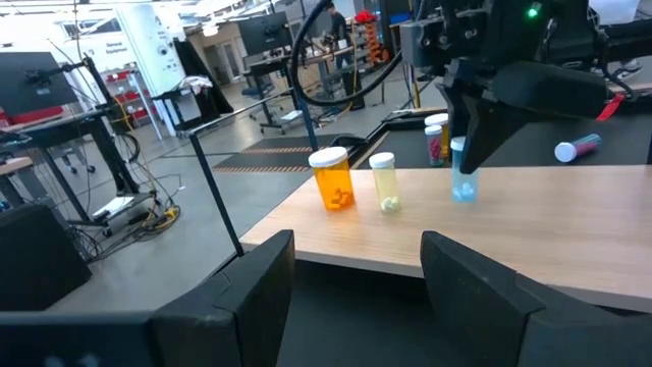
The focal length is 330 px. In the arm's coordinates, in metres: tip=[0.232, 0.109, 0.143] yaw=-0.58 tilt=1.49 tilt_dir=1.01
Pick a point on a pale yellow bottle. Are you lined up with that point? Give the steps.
Pale yellow bottle: pixel (381, 161)
Spot straight below the gripper: below the image
Error right in the image ≈ 0.030 m
Error up in the image ≈ 0.239 m
Image right, in the arm's axes = (cos(yaw), sin(yaw)) = (cos(-0.58), sin(-0.58)) = (0.836, -0.548)
Image up, in the arm's axes = (-sin(yaw), cos(yaw)) = (0.548, 0.836)
Move = error right × image right + error up × image up = 0.030 × (0.836, -0.548) + 0.239 × (0.548, 0.836) = (0.156, 0.183) m
Target = tip + move = (0.232, 0.109) + (0.156, 0.183) = (0.388, 0.292) m
Length of the move = √(0.156² + 0.183²) = 0.240 m
Lined up (within 0.02 m)? 0.240 ≥ 0.02, so no
